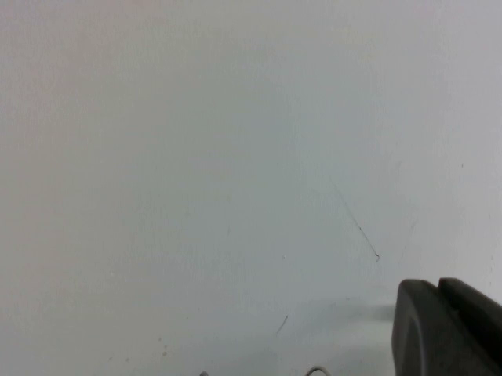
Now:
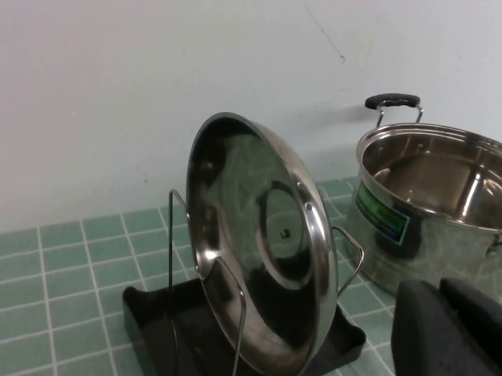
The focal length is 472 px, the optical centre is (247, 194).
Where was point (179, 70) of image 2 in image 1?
[222, 247]
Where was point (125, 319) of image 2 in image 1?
out of view
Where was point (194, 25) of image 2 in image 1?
[244, 208]
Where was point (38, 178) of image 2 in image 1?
[59, 336]
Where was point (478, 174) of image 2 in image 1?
out of view
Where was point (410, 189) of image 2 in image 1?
out of view
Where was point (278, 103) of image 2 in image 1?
[312, 290]
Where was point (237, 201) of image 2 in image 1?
out of view
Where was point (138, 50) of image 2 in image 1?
[188, 224]
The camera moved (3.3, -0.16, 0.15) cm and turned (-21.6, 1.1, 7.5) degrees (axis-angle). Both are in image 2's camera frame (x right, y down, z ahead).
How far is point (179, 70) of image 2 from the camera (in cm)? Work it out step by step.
Same point in image 1: (222, 247)
Lens distortion: small
With the camera's turn undone = (222, 247) rotated by (21.6, -1.1, -7.5) degrees = (207, 70)
Shift in x = 207 − 179 = 28 px
Pixels from centre = 207 − 247 = -40 px
Depth = (focal length × move right − pixels from centre × move ahead) ÷ shift = (472 × 3.3 − (-40) × 0.15) ÷ 28 = (1557.6 − (-6)) ÷ 28 = 1563.6 ÷ 28 = 55.8 cm
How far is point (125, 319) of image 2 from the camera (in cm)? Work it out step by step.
Same point in image 1: out of view, so can't triangulate
Depth by eye ≈ 48.8 cm
